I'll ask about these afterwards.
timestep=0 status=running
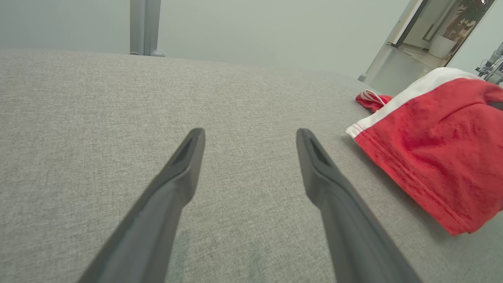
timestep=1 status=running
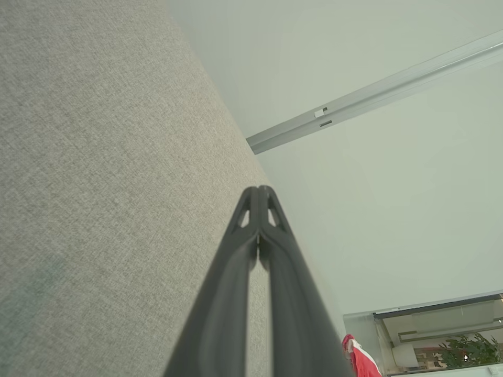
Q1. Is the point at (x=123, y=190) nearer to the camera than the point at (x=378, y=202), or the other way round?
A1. the point at (x=123, y=190)

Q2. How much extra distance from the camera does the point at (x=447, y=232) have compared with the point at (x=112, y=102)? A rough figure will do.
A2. about 0.69 meters

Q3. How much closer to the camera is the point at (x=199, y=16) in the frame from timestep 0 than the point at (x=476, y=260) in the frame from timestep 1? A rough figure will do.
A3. 0.35 meters

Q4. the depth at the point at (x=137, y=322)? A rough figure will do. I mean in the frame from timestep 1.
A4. about 0.16 meters

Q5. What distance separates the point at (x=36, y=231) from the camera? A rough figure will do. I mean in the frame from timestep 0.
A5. about 0.12 meters

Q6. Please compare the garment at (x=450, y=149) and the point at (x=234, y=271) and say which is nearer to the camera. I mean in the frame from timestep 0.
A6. the point at (x=234, y=271)

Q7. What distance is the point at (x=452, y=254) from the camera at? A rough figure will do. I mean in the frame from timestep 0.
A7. about 0.22 meters

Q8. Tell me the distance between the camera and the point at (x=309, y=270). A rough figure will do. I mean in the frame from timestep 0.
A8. about 0.16 meters

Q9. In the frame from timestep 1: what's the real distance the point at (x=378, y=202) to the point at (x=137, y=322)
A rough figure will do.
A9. about 0.84 meters

